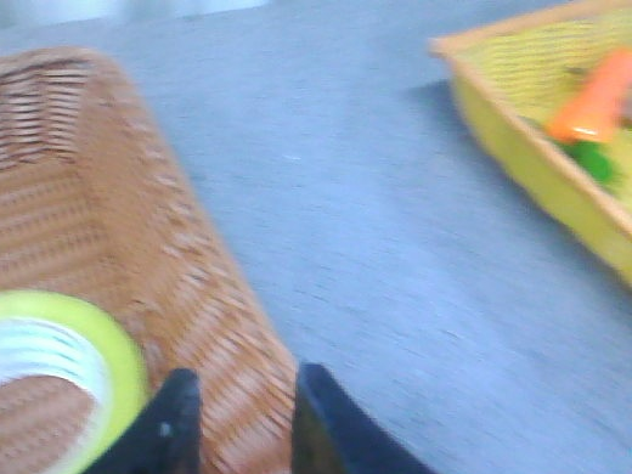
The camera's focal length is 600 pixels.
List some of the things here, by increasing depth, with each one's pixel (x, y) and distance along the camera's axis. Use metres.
green plastic object: [588, 154], 0.391 m
orange plastic object: [596, 113], 0.413 m
yellow basket: [511, 77], 0.447 m

